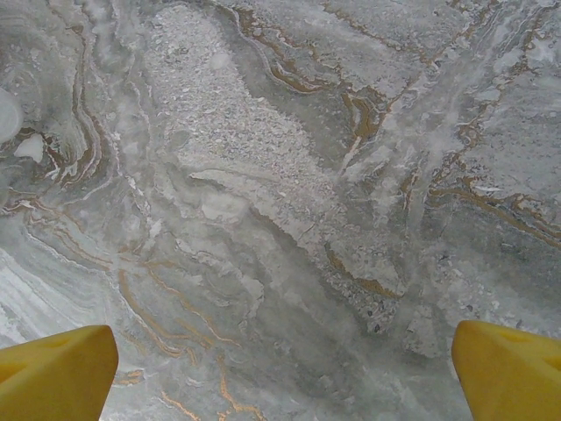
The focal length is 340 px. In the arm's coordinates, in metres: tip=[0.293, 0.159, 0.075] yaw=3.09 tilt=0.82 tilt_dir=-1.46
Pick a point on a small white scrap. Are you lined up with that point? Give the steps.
Small white scrap: pixel (30, 148)
Where the gripper would land if lowered vertically: (309, 340)
Gap right in the picture ≈ -0.165 m
Gap up in the picture ≈ 0.112 m
Picture right, in the arm's axes = (cos(yaw), sin(yaw)) = (cos(3.09), sin(3.09)) = (-0.999, 0.052)
Picture up, in the arm's axes = (-sin(yaw), cos(yaw)) = (-0.052, -0.999)
Move = gap right * picture right + gap up * picture up = -0.165 * (-0.999, 0.052) + 0.112 * (-0.052, -0.999) = (0.159, -0.120) m
Goal = tip + move = (0.293, 0.159) + (0.159, -0.120) = (0.452, 0.039) m
Distance to move = sqrt(0.159^2 + (-0.120)^2) = 0.199 m
Lined up (within 0.02 m)? 0.199 >= 0.02, so no
